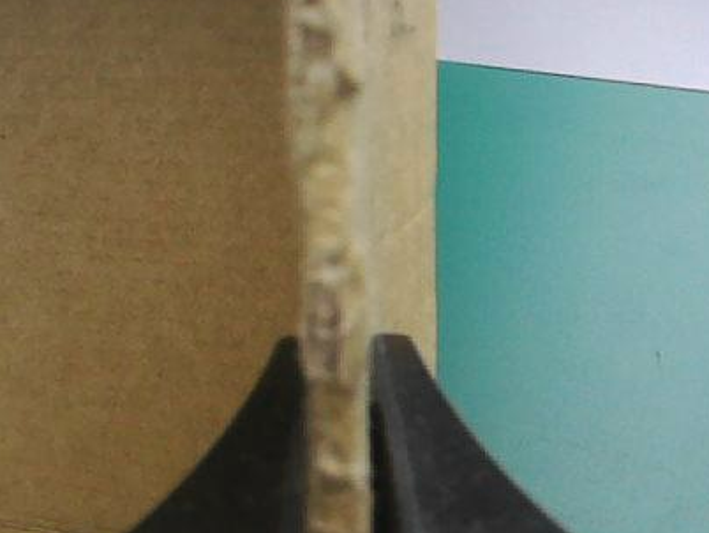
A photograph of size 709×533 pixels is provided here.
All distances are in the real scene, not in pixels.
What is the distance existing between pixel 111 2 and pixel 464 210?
1.499 feet

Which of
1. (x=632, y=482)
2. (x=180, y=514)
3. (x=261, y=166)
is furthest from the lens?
(x=632, y=482)

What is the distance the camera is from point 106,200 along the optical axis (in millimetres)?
190

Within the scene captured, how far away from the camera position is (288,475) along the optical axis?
0.281 feet

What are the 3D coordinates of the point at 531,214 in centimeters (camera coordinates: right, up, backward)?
(12.2, 3.6, -60.2)

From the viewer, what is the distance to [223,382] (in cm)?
19.4

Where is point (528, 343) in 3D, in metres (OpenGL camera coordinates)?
(0.108, -0.047, -0.557)

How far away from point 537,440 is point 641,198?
0.180m

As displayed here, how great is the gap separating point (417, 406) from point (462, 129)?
57.0 centimetres

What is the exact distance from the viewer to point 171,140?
184 mm

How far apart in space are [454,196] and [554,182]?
0.231 feet

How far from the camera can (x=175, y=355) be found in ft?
0.640

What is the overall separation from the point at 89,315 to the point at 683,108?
20.60 inches

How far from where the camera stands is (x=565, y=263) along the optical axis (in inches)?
22.74

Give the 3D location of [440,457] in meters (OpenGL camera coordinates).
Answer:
(0.008, -0.019, -0.089)

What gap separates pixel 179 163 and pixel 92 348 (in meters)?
0.048

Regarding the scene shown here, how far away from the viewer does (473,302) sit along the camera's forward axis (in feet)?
1.903

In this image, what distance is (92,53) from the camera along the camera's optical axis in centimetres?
18.3

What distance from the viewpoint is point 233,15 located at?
6.88 inches

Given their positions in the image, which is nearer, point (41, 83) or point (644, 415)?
point (41, 83)

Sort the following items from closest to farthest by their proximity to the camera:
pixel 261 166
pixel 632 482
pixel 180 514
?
pixel 180 514
pixel 261 166
pixel 632 482

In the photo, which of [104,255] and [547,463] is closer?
[104,255]

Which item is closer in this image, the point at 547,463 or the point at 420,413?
the point at 420,413
